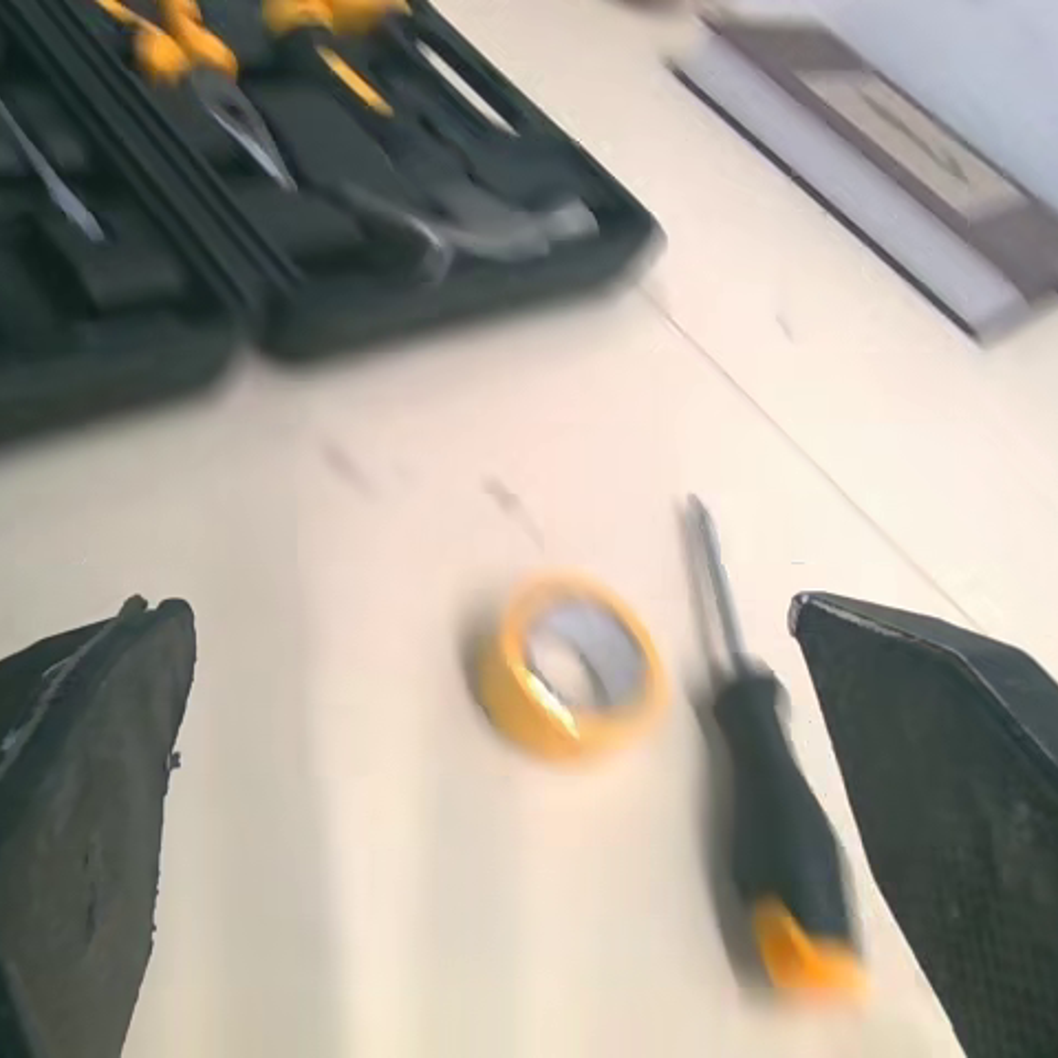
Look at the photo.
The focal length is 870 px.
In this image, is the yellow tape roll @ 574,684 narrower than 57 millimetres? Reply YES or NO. YES
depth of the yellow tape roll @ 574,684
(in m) I'd say 0.216 metres.
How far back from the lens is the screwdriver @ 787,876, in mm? 195 millimetres from the camera.
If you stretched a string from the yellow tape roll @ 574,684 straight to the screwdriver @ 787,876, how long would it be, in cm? My estimate is 6.4 centimetres.
